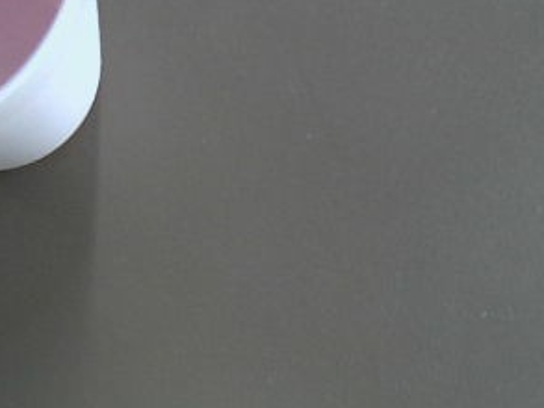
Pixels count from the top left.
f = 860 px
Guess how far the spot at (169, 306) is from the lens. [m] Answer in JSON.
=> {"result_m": 0.228}
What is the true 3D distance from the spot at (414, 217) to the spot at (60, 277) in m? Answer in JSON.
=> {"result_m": 0.097}
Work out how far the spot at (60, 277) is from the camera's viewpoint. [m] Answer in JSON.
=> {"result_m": 0.228}
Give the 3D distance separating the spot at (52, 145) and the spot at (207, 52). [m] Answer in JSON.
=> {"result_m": 0.049}
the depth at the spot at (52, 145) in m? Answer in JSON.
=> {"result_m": 0.222}
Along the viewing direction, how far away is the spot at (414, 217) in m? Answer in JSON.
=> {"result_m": 0.234}
